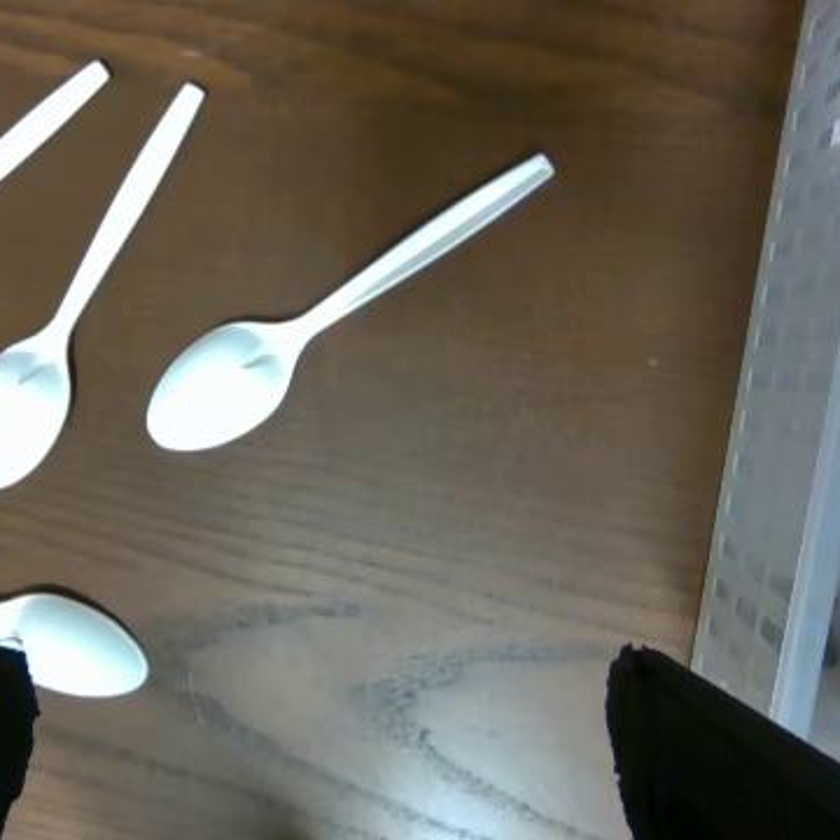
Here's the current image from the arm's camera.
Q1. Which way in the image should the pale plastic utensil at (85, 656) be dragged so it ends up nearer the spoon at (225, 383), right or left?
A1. Right

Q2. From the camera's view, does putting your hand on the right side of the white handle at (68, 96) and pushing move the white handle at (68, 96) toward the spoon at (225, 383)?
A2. No

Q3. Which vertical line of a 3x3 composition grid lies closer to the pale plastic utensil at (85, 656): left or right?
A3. Left

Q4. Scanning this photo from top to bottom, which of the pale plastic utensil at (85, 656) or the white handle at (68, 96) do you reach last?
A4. The pale plastic utensil

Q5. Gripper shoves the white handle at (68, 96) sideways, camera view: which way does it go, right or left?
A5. Left

